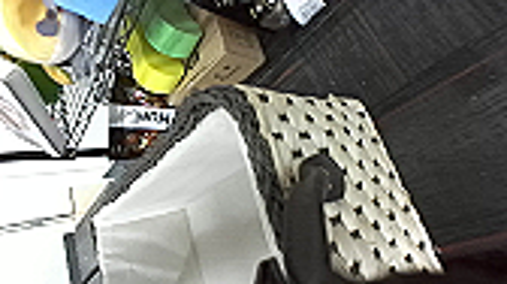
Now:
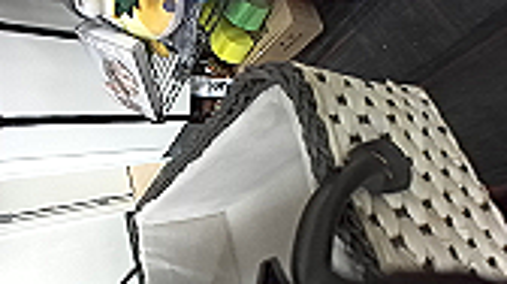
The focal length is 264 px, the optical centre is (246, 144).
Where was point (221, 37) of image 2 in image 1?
[143, 64]
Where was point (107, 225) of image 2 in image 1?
[37, 251]
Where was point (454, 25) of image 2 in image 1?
[400, 69]
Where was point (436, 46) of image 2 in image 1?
[382, 89]
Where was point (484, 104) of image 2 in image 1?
[429, 156]
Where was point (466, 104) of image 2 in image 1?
[412, 154]
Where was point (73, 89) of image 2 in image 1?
out of view
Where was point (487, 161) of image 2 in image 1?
[432, 219]
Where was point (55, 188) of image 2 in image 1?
out of view
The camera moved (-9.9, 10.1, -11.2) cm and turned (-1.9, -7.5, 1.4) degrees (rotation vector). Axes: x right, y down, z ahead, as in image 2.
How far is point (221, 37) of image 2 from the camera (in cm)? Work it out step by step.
In image 1: (143, 64)
Lens distortion: small
Without the rotation = (143, 64) rotated by (1.9, 7.5, -1.4) degrees = (178, 60)
Parallax in x = 178 - 221 = -43 px
Pixels from centre = 178 - 246 = -68 px
Depth = (focal length * move right - pixels from centre * move ahead) / parallax = (264 * (-9.9) - (-68) * (-11.2)) / (-43) = (-2613.6 - 761.6) / (-43) = -3375.2 / (-43) = 78.5 cm
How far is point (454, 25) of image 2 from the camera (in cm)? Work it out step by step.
In image 1: (400, 69)
Lens distortion: small
Without the rotation = (400, 69) rotated by (1.9, 7.5, -1.4) degrees = (450, 47)
Parallax in y = 47 - 25 = 22 px
Pixels from centre = 47 - 144 = -97 px
Depth = (focal length * move down - pixels from centre * move ahead) / parallax = (264 * 10.1 - (-97) * (-11.2)) / 22 = (2666.4 - 1086.4) / 22 = 1580 / 22 = 71.8 cm
